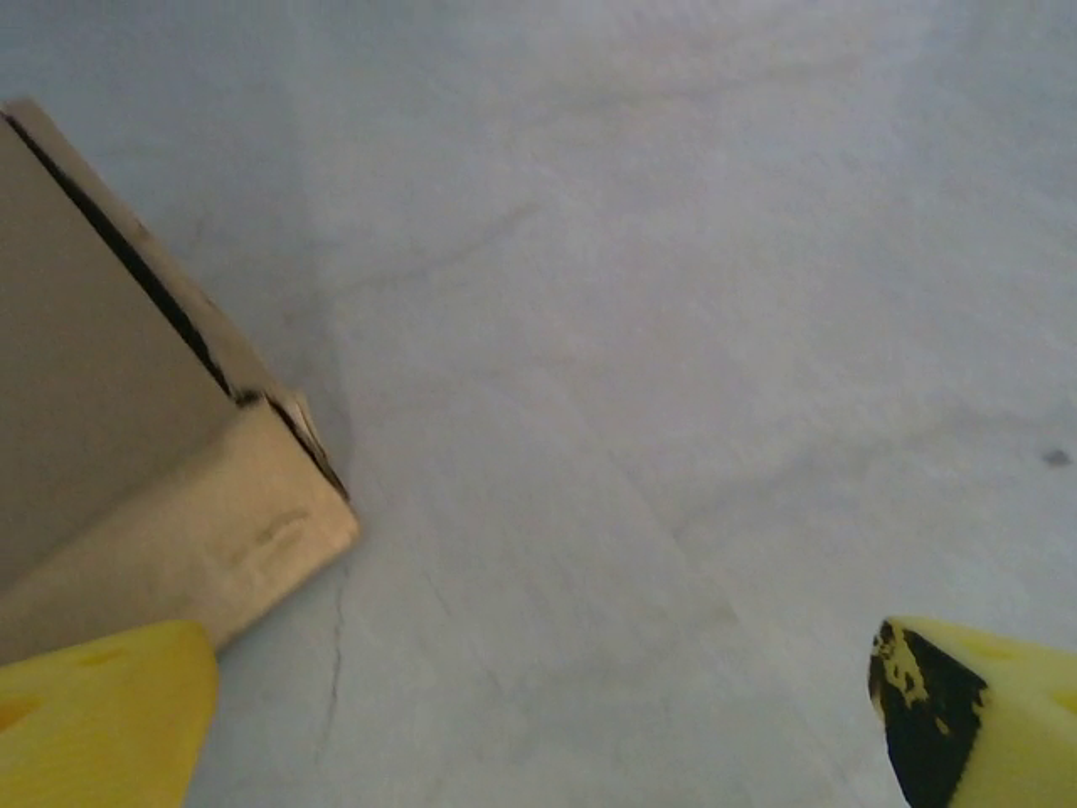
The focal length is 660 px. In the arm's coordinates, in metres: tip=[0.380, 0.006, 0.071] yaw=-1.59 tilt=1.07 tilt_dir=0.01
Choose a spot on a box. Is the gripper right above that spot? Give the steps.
Box: pixel (170, 487)
Going straight down, the gripper lands at: (559, 728)
Gap right in the picture ≈ -0.070 m
Gap up in the picture ≈ 0.035 m
Picture right, in the arm's axes = (cos(yaw), sin(yaw)) = (cos(-1.59), sin(-1.59)) = (-0.019, -1.000)
Picture up, in the arm's axes = (-sin(yaw), cos(yaw)) = (1.000, -0.019)
Move = gap right × picture right + gap up × picture up = -0.070 × (-0.019, -1.000) + 0.035 × (1.000, -0.019) = (0.036, 0.069) m
New position = tip + move = (0.380, 0.006) + (0.036, 0.069) = (0.416, 0.075) m
Length of the move = √(0.036² + 0.069²) = 0.078 m
Lined up (within 0.02 m)? 0.078 ≥ 0.02, so no
